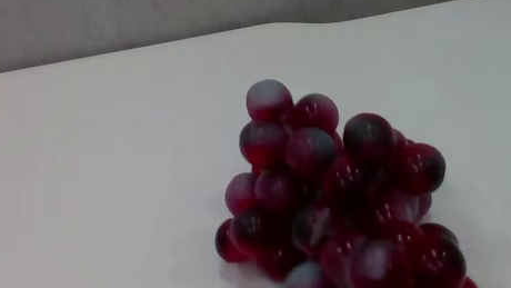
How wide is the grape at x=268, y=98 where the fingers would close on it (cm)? 1.7 cm.
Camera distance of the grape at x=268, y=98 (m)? 0.242 m.
